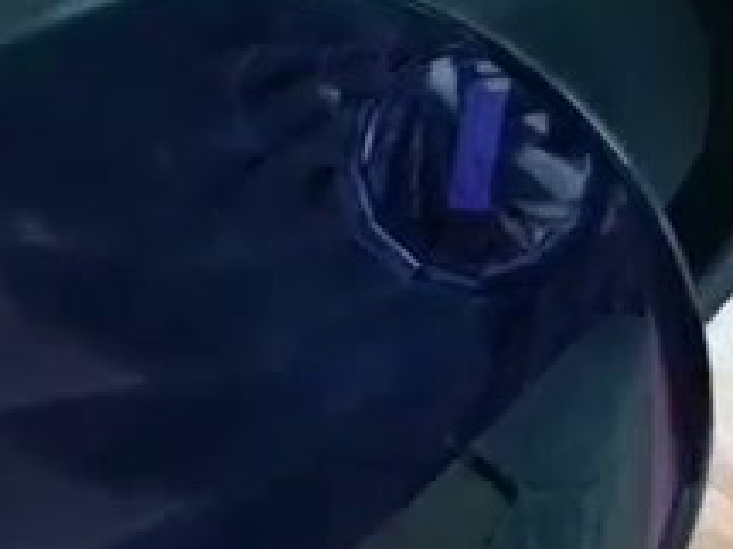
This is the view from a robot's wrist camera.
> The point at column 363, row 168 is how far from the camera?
14.0 cm
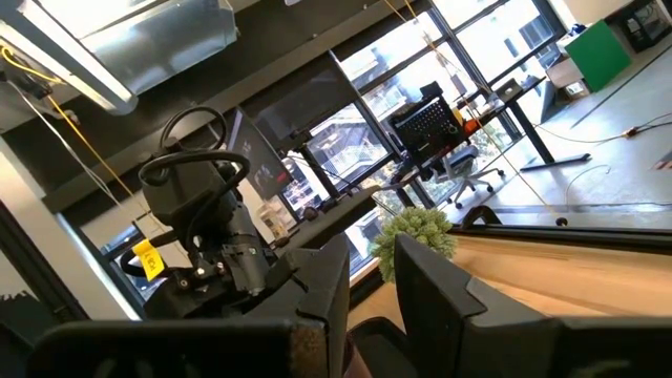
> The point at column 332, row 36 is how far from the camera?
360.4 cm
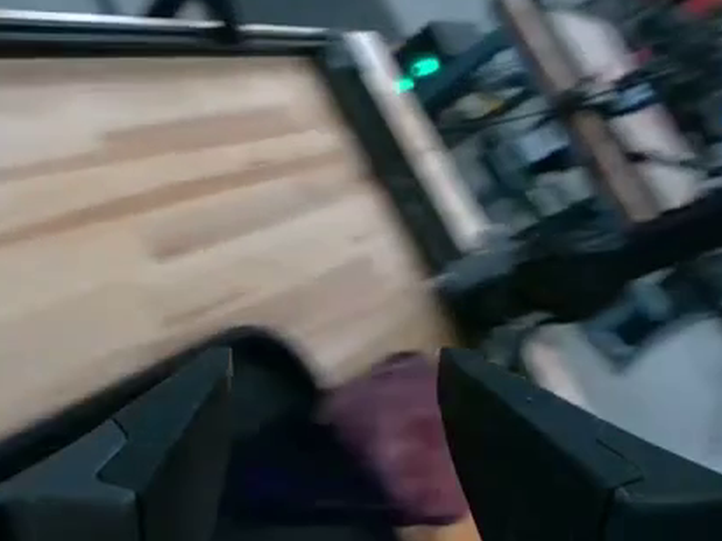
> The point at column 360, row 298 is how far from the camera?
56.6 cm
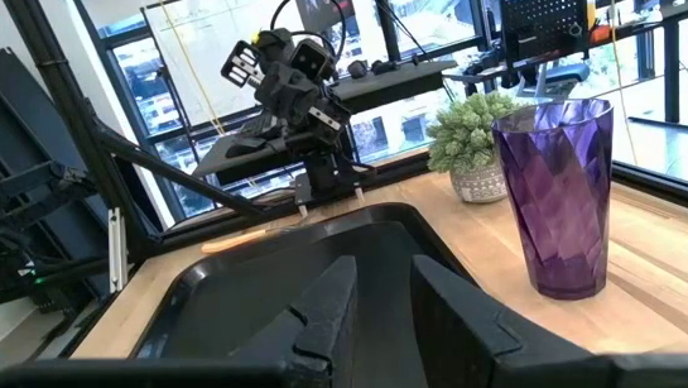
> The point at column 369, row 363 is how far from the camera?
35.0 cm
